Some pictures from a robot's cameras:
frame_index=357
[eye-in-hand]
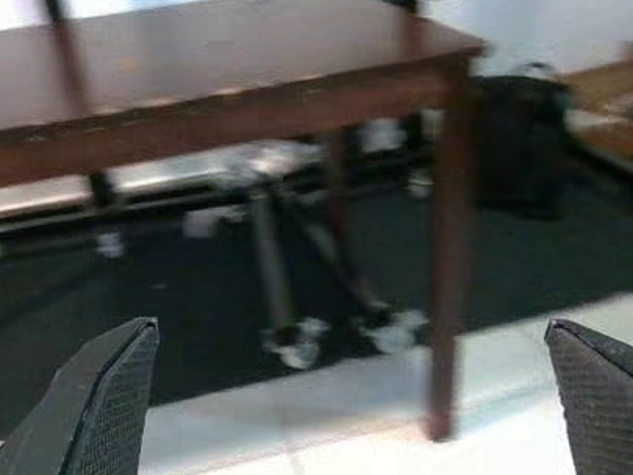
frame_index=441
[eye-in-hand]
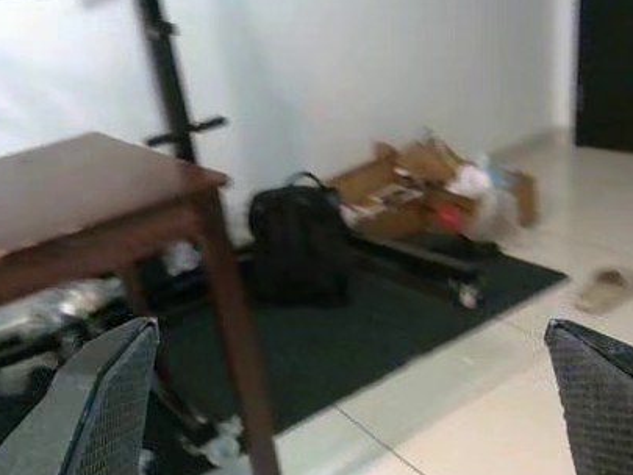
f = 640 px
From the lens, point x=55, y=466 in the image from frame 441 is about seventy-two millimetres away.
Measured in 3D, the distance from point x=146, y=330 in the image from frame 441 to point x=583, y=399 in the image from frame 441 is seventy-two millimetres.
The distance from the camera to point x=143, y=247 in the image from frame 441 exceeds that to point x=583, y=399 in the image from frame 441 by seven hundred three millimetres.
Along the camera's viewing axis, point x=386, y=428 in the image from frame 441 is one thousand two hundred seventy-four millimetres out.
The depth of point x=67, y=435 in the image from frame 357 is seventy-seven millimetres.
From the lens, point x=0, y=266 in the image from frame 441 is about seven hundred twelve millimetres away.
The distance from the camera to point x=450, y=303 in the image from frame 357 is eight hundred ninety-five millimetres.
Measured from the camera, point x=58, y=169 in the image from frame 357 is six hundred eighty-two millimetres away.
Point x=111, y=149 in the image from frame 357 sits six hundred eighty-seven millimetres from the camera.
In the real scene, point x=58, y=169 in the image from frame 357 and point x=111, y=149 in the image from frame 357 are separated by sixty-two millimetres, point to point.
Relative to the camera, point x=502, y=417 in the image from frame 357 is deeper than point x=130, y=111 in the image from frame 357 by four hundred six millimetres.
